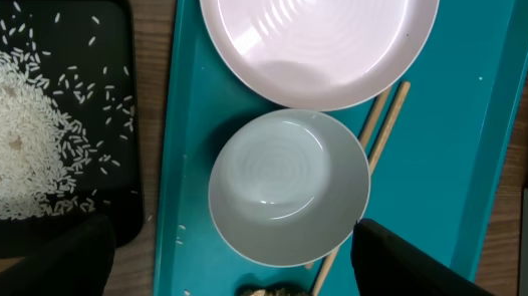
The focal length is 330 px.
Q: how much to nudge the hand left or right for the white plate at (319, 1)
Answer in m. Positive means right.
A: 0.067
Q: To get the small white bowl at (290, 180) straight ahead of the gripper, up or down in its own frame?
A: down
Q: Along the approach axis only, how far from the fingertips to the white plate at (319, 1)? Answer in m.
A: 0.199
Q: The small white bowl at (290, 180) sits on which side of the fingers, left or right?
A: right
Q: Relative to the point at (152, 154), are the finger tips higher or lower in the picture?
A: lower
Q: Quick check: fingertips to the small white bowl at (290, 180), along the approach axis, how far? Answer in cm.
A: 15.4
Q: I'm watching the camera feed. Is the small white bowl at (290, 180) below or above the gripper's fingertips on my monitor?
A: above
